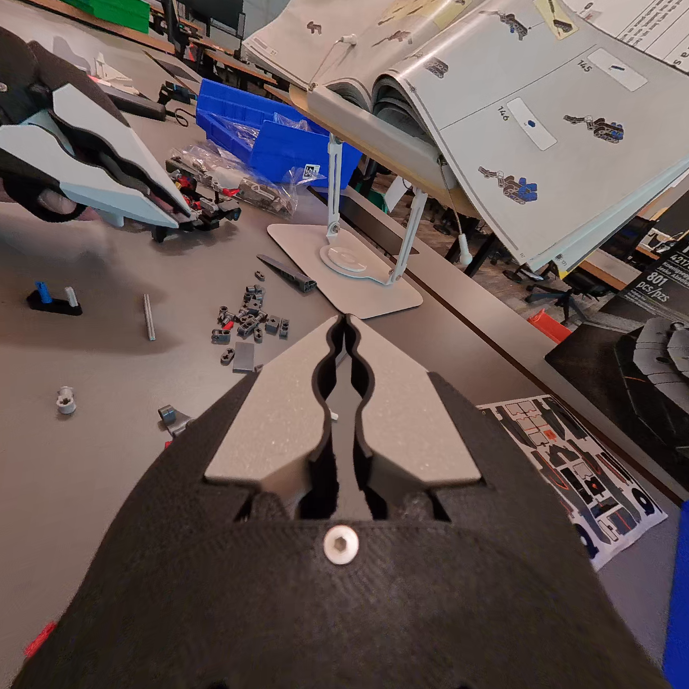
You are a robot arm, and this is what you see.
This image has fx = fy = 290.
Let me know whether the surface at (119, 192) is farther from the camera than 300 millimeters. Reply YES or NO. NO.
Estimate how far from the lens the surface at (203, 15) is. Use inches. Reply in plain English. The estimated depth of the surface at (203, 15) from the camera is 184.0 inches.
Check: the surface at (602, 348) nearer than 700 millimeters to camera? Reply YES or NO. YES.
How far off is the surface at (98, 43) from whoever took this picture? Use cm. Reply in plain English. Measured from the camera, the surface at (98, 43) is 100.8 centimeters away.
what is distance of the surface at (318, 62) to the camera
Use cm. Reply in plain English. The camera sees the surface at (318, 62) at a depth of 35.9 centimeters.
